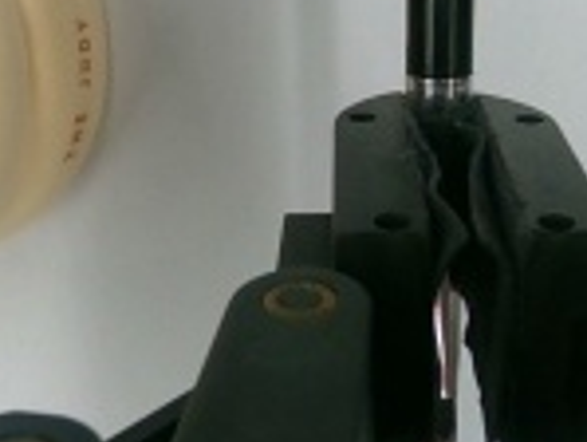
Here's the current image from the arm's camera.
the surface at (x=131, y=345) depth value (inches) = 9
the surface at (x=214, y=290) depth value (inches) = 9
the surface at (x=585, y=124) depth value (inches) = 7
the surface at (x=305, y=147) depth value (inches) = 8
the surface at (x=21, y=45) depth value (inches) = 7
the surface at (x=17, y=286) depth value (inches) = 9
